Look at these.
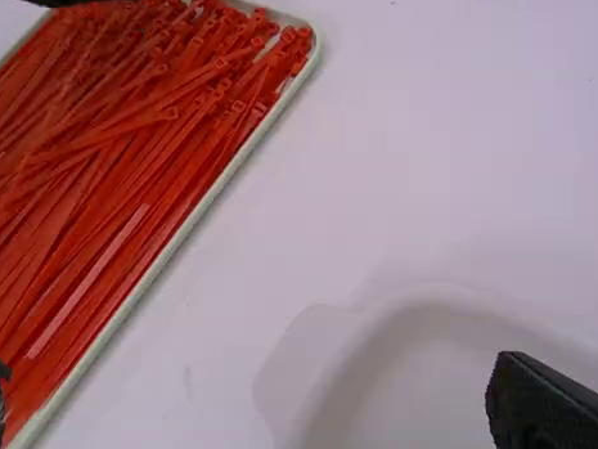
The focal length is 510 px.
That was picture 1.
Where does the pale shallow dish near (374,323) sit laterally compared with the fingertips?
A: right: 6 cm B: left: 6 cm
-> A
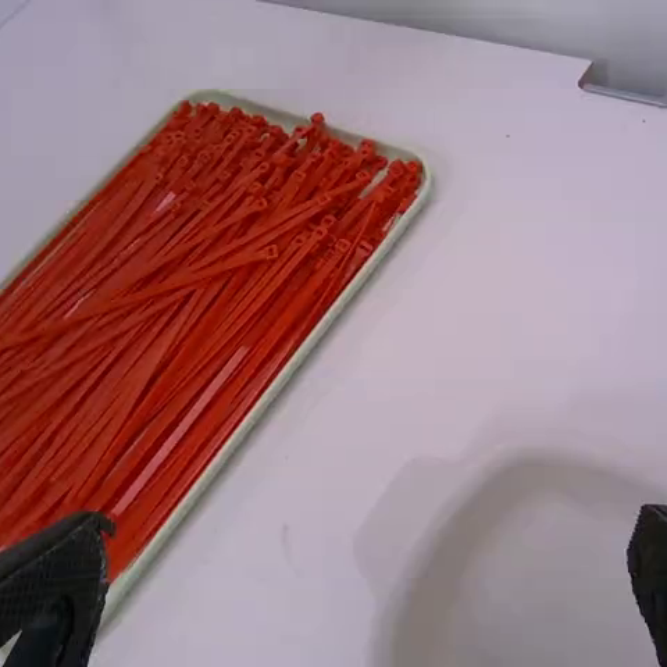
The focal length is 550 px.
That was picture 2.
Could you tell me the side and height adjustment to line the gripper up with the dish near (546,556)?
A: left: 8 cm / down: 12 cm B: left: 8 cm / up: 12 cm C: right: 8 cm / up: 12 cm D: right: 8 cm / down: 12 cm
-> D
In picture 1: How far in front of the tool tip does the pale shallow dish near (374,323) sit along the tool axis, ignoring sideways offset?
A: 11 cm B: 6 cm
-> A
